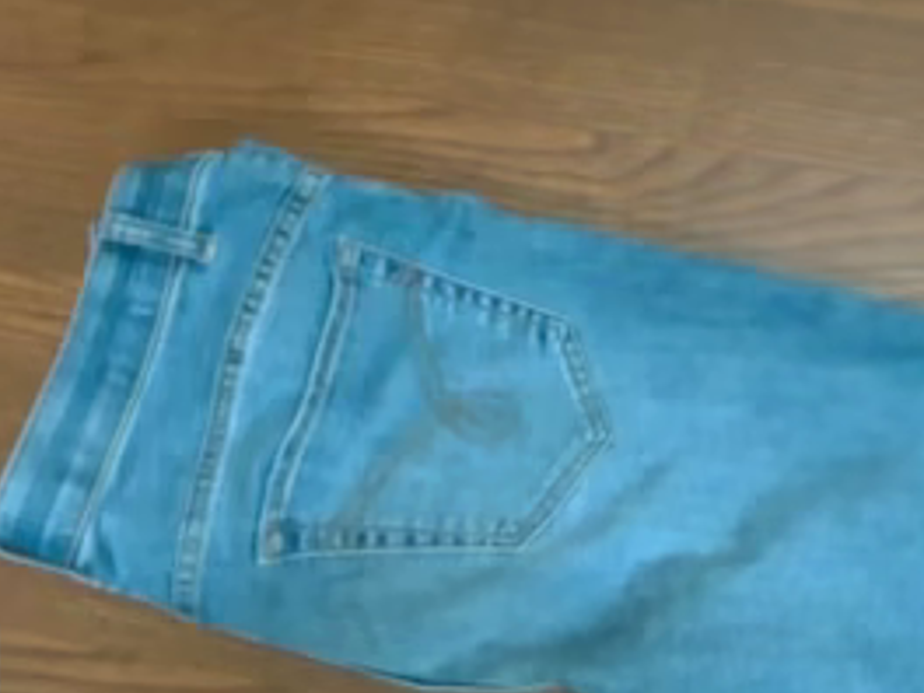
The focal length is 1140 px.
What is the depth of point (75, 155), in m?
0.578
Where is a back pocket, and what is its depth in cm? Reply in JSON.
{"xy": [449, 432], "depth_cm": 51.0}
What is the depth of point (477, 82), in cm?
58.6
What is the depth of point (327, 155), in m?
0.575
